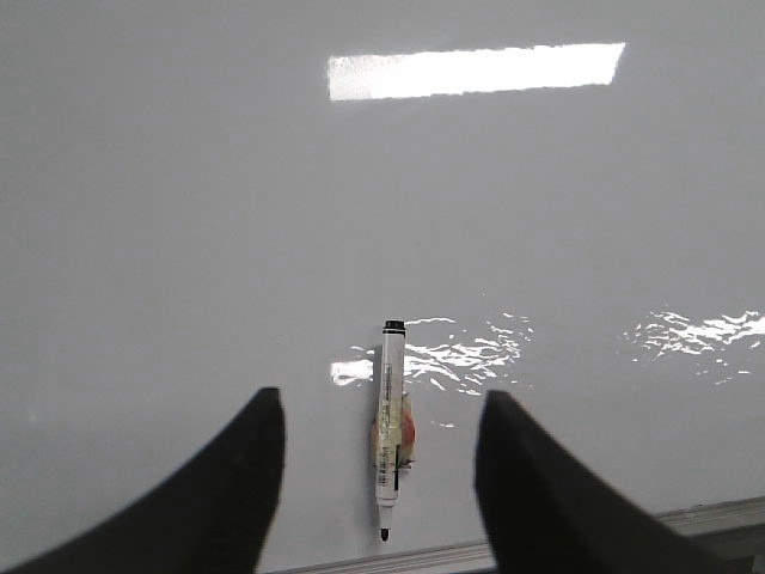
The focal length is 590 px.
Lateral offset direction of the large glossy white whiteboard near [359, 205] relative to the TCP: left or right? Answer in a sentence. Relative to the end effector, the large glossy white whiteboard near [359, 205] falls on the left.
How far off are the gripper fingertips from the black cap near [389, 429]? Round it. Answer in a sentence. The gap from the gripper tips to the black cap near [389, 429] is around 23cm.
How much more forward travel do the fingers need to be level with the large glossy white whiteboard near [359, 205]? Round it. Answer in a sentence. The large glossy white whiteboard near [359, 205] lies ahead of the gripper tips, along the gripper axis, by 32cm.
